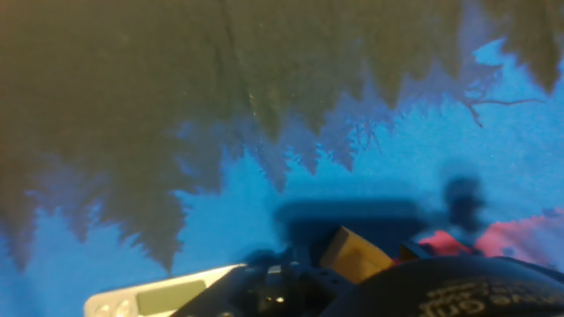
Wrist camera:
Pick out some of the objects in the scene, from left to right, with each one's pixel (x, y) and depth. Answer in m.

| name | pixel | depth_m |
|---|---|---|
| white digital kitchen scale | [162, 298] | 0.252 |
| brown cardboard box | [349, 254] | 0.243 |

